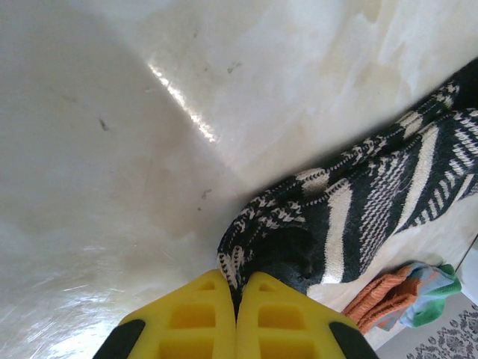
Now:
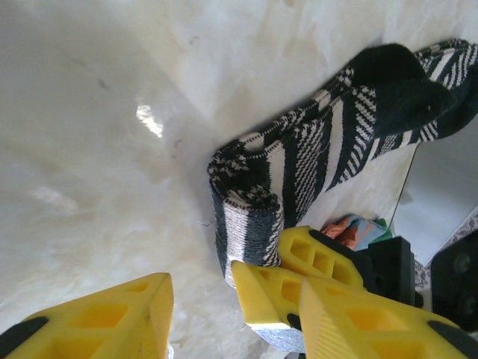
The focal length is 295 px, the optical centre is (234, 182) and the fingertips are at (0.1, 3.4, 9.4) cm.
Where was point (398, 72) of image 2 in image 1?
out of view
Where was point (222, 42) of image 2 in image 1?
[273, 69]
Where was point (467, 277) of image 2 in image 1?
out of view
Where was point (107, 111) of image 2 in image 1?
[111, 158]
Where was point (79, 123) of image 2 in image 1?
[73, 173]
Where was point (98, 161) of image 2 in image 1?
[100, 216]
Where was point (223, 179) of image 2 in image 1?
[259, 233]
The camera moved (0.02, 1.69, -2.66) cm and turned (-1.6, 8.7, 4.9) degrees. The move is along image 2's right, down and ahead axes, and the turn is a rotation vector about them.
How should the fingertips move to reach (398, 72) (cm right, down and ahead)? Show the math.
In image 1: out of view, so can't triangulate
Depth by eye ~ 15.8 cm
Right of the camera = (x - centre x) * depth / focal length = (398 - 234) * 15.8 / 295 = 8.8 cm
Down from the camera = (y - centre y) * depth / focal length = (72 - 182) * 15.8 / 295 = -5.9 cm
From the fingertips = (right, down, depth) - fingertips = (8.8, -5.9, 15.8) - (0.1, 3.4, 9.4) = (8.7, -9.3, 6.4) cm
Is that point where the fingertips would close? no
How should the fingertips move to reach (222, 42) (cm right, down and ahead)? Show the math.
In image 1: (273, 69)
Lens distortion: small
With the camera's turn undone = (273, 69) rotated by (1.6, -8.7, -4.9) degrees = (218, 59)
Parallax in y = 59 - 42 = 17 px
Pixels from centre = 59 - 182 = -123 px
Depth = (focal length * move down - pixels from centre * move ahead) / parallax = (295 * 1.69 - (-123) * (-2.66)) / 17 = (498.55 - 327.18) / 17 = 171.37 / 17 = 10.1 cm
Right of the camera = (x - centre x) * depth / focal length = (222 - 234) * 10.1 / 295 = -0.4 cm
Down from the camera = (y - centre y) * depth / focal length = (42 - 182) * 10.1 / 295 = -4.8 cm
From the fingertips = (right, down, depth) - fingertips = (-0.4, -4.8, 10.1) - (0.1, 3.4, 9.4) = (-0.5, -8.2, 0.7) cm
Is that point where the fingertips would close? no
